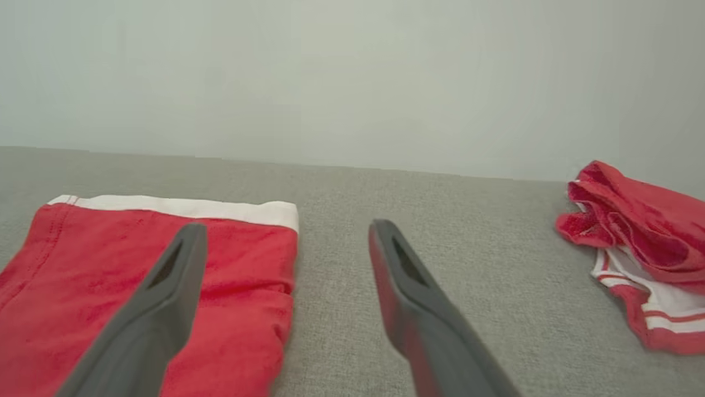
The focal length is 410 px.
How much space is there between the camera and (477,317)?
0.262 meters

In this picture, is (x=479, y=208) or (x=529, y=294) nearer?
(x=529, y=294)

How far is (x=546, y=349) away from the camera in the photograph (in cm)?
24.5

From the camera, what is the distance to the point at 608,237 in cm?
31.9

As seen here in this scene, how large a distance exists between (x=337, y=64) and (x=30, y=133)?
59.8 cm

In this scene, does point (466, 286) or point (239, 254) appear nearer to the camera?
point (239, 254)

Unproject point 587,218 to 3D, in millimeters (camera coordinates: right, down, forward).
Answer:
(189, 17, 347)

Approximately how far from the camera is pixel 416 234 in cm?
33.8

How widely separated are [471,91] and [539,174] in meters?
0.165

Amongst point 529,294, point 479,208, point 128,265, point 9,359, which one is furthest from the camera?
point 479,208

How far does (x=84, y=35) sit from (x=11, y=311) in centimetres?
58.5

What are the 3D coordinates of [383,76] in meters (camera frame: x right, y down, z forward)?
(0.043, -0.173, 0.593)

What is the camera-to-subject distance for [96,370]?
60 mm

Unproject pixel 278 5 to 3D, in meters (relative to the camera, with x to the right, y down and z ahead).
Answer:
(-0.103, -0.267, 0.563)

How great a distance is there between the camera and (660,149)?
1.958 feet

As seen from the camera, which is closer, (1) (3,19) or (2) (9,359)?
(2) (9,359)

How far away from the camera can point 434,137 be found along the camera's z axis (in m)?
0.624

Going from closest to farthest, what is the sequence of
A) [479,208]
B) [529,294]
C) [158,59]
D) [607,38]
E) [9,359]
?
[9,359] → [529,294] → [479,208] → [607,38] → [158,59]

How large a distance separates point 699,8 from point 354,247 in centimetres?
52.4

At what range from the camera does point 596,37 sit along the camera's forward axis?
0.545m

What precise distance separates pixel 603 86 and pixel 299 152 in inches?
16.83

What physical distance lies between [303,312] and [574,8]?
512mm

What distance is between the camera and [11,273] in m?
0.210
